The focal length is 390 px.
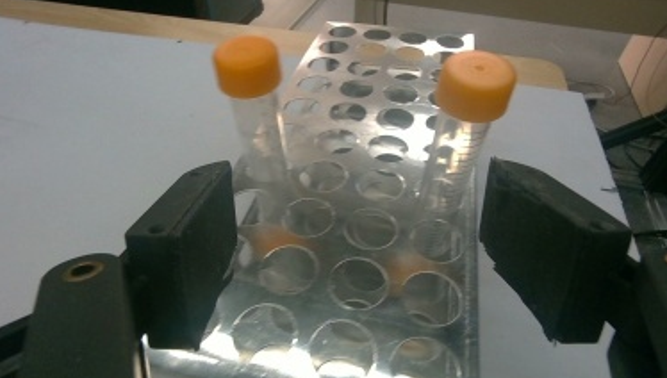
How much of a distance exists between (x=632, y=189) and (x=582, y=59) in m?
0.863

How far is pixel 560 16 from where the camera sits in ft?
4.177

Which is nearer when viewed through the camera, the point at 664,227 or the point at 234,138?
the point at 234,138

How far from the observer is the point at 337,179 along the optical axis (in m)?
0.163

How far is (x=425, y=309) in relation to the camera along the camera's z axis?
12.0cm

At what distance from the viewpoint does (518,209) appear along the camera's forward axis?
3.38 inches

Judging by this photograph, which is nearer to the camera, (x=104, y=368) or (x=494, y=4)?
(x=104, y=368)

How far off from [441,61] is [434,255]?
0.473 ft

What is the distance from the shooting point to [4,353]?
0.060m

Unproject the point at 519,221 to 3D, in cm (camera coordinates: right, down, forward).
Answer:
(4.1, 0.7, 8.5)

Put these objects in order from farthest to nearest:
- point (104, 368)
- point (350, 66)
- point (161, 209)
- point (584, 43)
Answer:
point (584, 43) → point (350, 66) → point (161, 209) → point (104, 368)

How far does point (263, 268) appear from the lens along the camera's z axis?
0.126 metres

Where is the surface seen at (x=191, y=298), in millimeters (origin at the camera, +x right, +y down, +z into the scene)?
(-27, 21, 75)

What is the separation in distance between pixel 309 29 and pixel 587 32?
1.484 m

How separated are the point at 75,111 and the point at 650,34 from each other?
156.3 cm

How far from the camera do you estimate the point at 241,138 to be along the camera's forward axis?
14.6 centimetres

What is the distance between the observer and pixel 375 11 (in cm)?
145.3

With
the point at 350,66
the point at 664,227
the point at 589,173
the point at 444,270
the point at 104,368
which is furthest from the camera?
the point at 664,227

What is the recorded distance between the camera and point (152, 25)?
49.1 cm

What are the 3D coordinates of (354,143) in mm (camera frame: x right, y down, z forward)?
(9, -21, 179)

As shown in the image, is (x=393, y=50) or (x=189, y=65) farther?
(x=189, y=65)

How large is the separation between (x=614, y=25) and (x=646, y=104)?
0.489 m

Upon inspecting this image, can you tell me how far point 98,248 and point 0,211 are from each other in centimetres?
8.1
